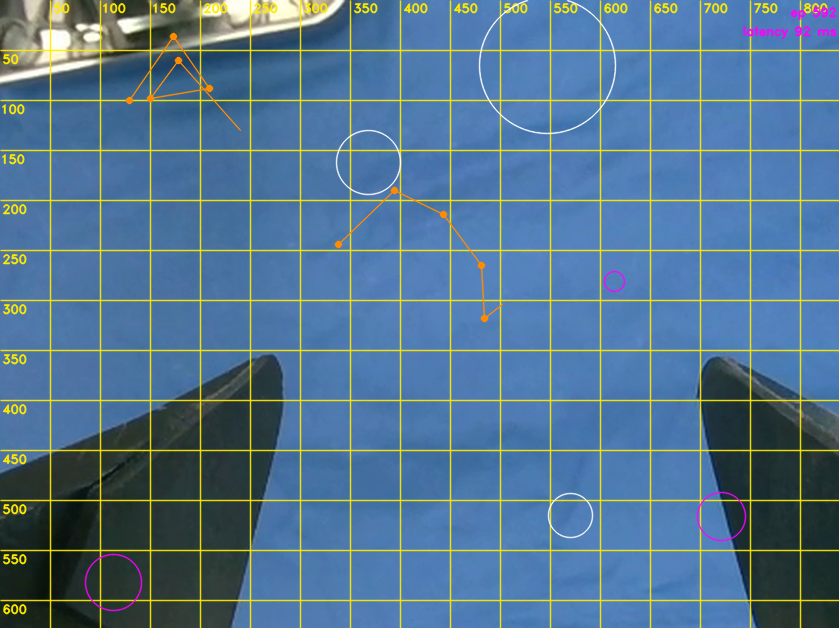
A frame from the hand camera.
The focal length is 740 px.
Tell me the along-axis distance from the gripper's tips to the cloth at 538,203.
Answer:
221 mm
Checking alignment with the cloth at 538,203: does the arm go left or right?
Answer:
right
